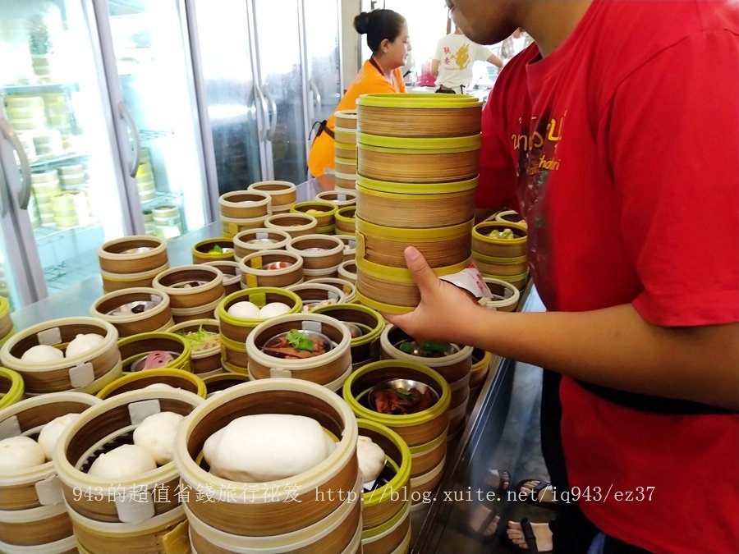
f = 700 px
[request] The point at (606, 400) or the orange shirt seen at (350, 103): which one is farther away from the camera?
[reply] the orange shirt seen at (350, 103)
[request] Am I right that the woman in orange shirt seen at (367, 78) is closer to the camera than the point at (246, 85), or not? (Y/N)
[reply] Y
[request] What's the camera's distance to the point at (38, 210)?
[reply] 239.8 cm
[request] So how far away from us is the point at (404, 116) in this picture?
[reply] 102.7 cm
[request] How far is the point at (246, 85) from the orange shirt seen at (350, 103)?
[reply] 91.2 cm
